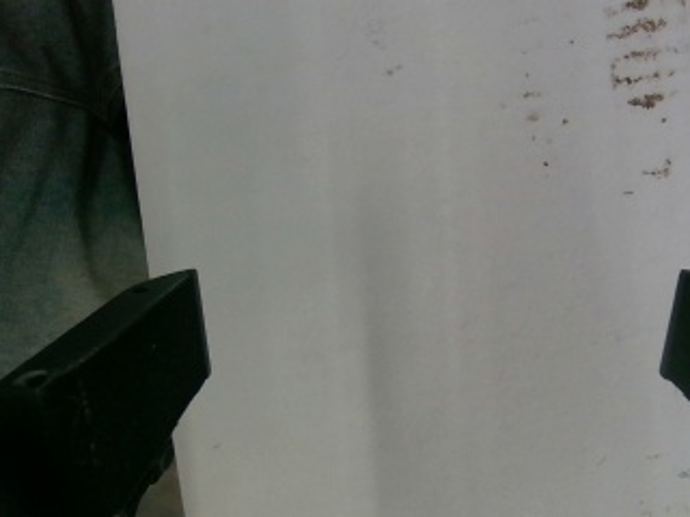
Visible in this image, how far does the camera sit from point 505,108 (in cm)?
20.9

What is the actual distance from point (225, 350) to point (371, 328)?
2.66 inches

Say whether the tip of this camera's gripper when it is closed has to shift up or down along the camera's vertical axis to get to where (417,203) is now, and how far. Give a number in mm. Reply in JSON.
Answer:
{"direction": "up", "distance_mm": 32}

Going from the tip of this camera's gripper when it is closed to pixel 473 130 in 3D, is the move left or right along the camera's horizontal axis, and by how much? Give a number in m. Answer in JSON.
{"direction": "right", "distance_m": 0.039}

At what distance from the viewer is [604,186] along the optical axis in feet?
0.68

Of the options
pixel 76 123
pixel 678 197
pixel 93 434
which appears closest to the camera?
pixel 93 434

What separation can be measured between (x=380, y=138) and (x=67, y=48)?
0.28m

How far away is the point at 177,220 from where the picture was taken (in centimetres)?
22.1

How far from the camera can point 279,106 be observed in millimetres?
216

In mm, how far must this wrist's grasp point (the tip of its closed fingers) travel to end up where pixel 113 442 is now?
70

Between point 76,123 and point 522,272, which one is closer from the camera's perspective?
point 522,272

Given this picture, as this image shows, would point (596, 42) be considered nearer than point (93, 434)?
No

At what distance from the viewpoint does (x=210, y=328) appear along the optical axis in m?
0.22

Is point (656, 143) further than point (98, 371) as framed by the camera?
Yes

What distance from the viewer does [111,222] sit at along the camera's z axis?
1.096ft

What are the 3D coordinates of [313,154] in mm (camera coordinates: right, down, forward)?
(-14, -48, 216)

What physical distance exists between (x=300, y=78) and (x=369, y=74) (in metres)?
0.03

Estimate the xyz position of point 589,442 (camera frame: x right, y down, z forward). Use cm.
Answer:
(11.5, 8.7, 20.9)

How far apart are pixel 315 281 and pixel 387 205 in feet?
0.15

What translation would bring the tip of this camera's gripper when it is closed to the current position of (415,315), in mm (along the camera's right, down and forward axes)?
(13, 20, 103)

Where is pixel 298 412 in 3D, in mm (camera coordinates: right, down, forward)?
(-21, 71, 219)

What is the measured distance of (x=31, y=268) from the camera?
1.019ft

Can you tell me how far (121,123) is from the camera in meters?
0.41

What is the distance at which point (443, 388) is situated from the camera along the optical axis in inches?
8.41

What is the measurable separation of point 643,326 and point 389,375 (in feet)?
0.40

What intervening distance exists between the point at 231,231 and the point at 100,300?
0.461 ft

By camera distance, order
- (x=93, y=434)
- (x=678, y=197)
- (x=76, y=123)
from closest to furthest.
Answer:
(x=93, y=434) → (x=678, y=197) → (x=76, y=123)
